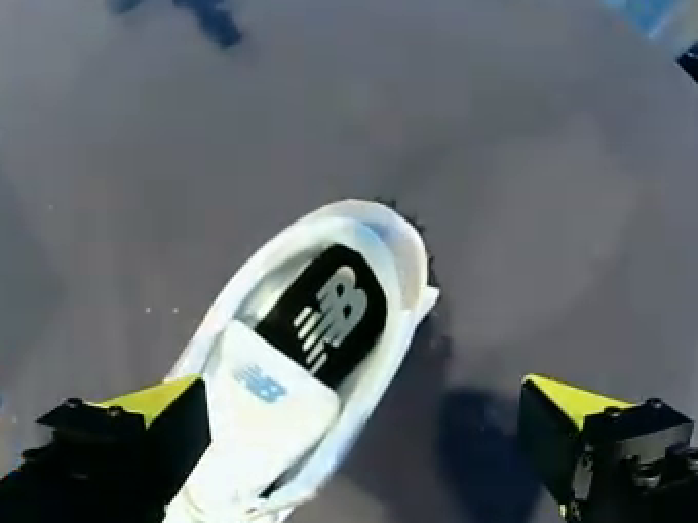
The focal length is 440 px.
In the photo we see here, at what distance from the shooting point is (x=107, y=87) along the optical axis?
307 millimetres

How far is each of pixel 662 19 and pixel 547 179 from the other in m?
0.51

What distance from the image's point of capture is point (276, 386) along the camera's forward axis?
0.19 meters

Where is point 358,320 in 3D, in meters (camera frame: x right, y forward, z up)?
(0.005, 0.237, -0.033)

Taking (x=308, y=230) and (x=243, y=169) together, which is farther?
(x=243, y=169)

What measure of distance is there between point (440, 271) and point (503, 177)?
80 millimetres

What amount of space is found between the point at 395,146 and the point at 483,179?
0.212 feet

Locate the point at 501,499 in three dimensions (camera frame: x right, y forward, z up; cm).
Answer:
(10.3, 25.8, -16.9)

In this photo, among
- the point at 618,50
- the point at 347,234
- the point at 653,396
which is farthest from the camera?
the point at 618,50

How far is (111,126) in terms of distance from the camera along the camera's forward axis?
30.3 cm

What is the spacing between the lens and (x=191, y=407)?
0.329 ft

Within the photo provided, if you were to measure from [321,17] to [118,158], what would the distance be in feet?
0.64

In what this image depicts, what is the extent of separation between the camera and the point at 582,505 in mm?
69

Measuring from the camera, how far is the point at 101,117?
0.30 meters

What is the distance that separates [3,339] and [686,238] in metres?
0.58

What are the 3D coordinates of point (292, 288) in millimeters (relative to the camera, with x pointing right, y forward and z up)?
(-31, 241, -15)

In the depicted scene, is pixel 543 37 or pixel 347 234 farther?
pixel 543 37

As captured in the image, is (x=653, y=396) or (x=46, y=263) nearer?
(x=653, y=396)

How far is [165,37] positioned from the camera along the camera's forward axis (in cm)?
30.9

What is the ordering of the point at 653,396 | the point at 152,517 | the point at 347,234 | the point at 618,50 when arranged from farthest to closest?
the point at 618,50 > the point at 653,396 > the point at 347,234 > the point at 152,517

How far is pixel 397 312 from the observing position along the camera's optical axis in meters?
0.19

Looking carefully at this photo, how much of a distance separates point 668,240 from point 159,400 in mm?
343

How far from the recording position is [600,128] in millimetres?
282
